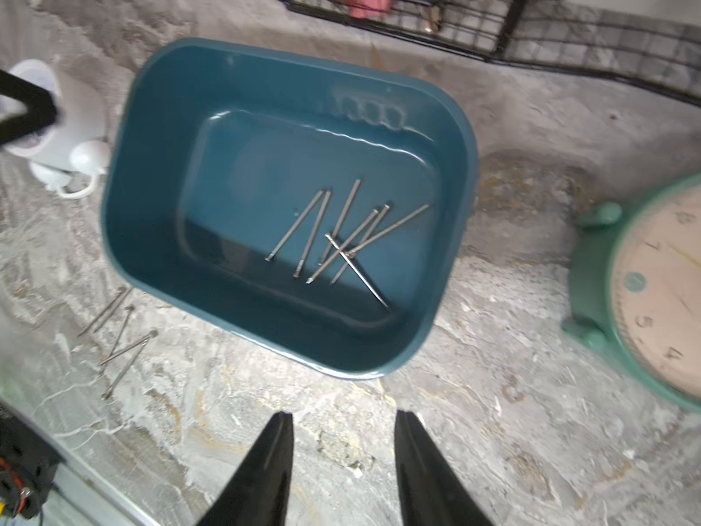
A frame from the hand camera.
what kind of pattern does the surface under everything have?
grey marbled, stone-like

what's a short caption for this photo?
nails in and beside a blue bin

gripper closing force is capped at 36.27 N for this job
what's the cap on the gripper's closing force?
the closing force is capped at 36.27 N.

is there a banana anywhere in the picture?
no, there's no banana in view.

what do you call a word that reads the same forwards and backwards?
a palindrome

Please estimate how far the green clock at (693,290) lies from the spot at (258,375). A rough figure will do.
0.30 m

